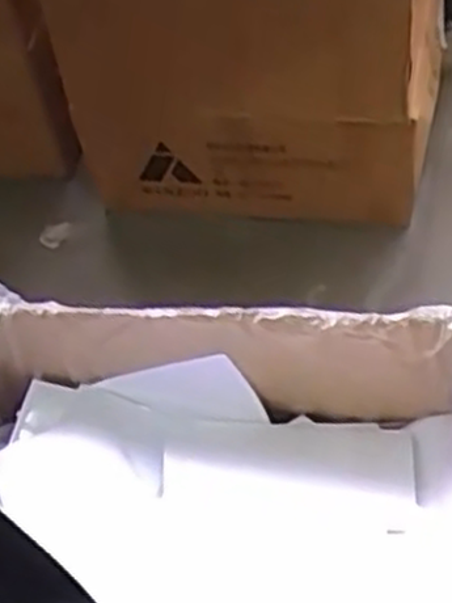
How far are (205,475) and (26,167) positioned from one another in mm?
823

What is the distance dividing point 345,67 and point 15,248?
2.089ft

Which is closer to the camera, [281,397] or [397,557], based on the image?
[397,557]

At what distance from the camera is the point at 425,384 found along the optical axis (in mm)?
902

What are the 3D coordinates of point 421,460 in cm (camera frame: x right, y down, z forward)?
(19.4, 15.9, 93.3)

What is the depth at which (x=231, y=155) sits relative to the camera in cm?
151.2

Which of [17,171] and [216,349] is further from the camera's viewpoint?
[17,171]

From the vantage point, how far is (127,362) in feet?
3.18

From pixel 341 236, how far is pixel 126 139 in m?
0.37

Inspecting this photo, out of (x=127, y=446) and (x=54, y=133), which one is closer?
(x=127, y=446)

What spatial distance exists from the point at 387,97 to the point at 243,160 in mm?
256

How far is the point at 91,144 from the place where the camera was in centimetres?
157.0

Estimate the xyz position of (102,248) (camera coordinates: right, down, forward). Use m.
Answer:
(-0.197, -0.084, 1.592)

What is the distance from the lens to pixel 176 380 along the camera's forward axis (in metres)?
0.97

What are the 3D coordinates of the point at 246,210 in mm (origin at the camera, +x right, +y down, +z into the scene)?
(36, -147, 1576)

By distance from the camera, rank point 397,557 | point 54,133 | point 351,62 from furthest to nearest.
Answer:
point 54,133, point 351,62, point 397,557

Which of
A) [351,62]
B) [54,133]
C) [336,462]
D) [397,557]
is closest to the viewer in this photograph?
[397,557]

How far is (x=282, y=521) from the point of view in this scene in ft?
3.06

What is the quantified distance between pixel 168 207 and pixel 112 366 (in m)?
0.66

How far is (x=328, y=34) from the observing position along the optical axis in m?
1.32

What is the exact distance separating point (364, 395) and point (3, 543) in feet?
1.99

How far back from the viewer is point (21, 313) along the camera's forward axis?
0.93 m

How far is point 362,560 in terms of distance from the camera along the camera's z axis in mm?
884
